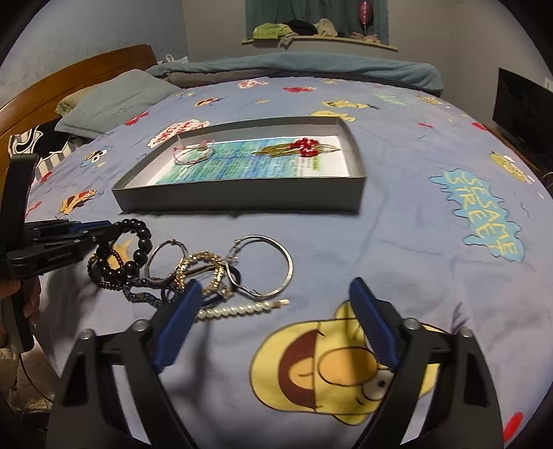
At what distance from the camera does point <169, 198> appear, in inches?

8.0 inches

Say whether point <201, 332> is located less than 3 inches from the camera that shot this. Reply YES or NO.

NO

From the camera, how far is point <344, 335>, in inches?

4.6 inches

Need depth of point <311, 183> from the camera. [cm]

16.8 centimeters

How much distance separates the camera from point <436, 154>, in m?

0.258 meters

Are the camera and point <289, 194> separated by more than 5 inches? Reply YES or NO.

YES

